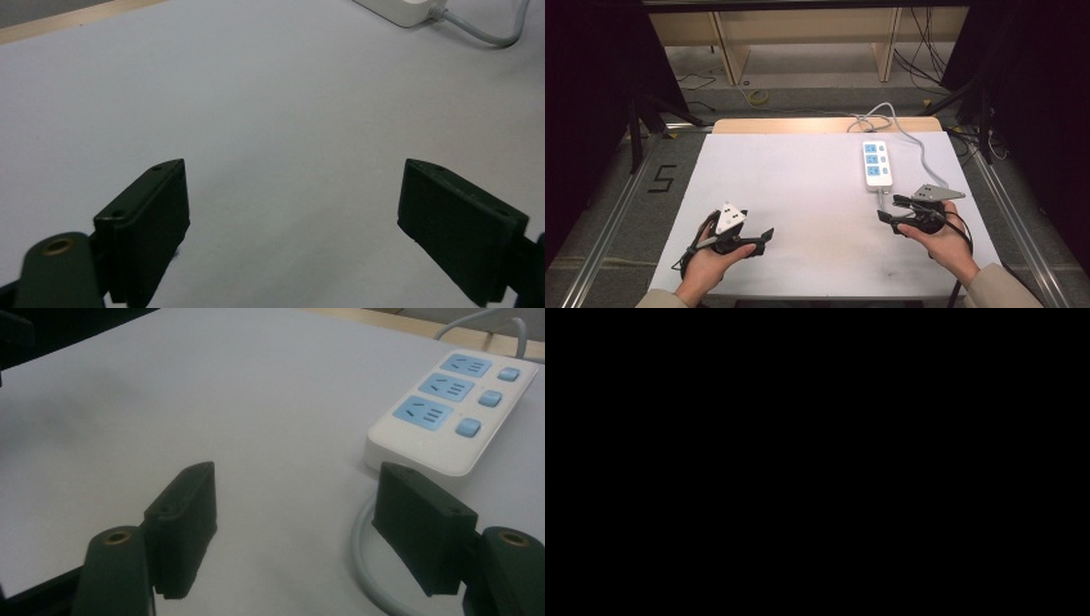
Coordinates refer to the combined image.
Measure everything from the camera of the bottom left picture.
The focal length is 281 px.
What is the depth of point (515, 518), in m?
0.180
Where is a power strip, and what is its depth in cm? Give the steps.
Pixel: (450, 418)
Edge pixels: (412, 387), (490, 441)
Span in the image = sqrt((490 - 412)^2 + (441 - 387)^2) = 95 px
True span ≈ 7.3 cm
Depth = focal length * true span / span in the image = 281 * 7.3 / 95 = 21.6 cm
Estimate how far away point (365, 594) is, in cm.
16.1
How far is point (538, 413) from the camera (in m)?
0.240
